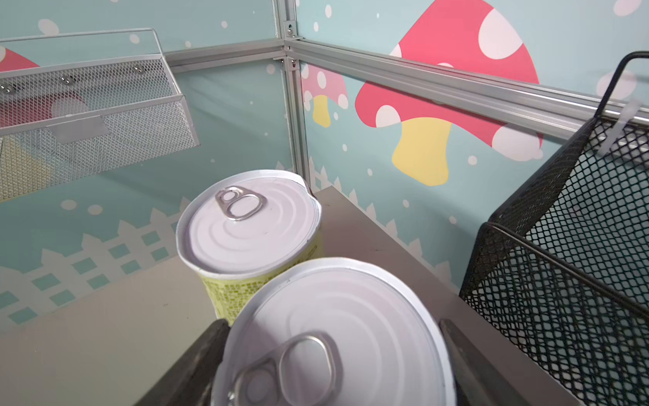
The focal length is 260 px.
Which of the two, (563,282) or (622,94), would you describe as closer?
(563,282)

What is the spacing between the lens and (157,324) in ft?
0.543

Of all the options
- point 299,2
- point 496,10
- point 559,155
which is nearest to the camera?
point 559,155

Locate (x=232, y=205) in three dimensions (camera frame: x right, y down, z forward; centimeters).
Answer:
(-5.2, 0.1, 14.8)

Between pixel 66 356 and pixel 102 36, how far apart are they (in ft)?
1.512

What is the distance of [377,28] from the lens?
0.375 meters

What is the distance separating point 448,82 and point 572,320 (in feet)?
0.789

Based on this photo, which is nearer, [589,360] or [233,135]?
[589,360]

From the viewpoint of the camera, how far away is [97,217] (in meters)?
0.526

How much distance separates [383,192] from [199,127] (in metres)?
0.405

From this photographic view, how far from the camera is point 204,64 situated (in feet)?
1.594

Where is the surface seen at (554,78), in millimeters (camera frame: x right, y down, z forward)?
(217, -110, 232)

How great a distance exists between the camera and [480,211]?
13.55 inches

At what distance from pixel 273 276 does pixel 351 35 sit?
1.409 feet

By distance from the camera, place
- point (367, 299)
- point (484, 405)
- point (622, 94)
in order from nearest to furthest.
1. point (484, 405)
2. point (367, 299)
3. point (622, 94)

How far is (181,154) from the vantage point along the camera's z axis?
0.556 m

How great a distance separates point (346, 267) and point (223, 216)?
7.5 centimetres

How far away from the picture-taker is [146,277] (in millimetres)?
191

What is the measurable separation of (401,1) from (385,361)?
0.394 meters

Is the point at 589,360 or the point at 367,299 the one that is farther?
the point at 589,360

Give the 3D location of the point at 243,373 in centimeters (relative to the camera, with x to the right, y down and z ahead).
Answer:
(-2.6, 5.1, 8.6)

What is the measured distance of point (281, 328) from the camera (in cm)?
9.5

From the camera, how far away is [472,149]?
0.324 metres
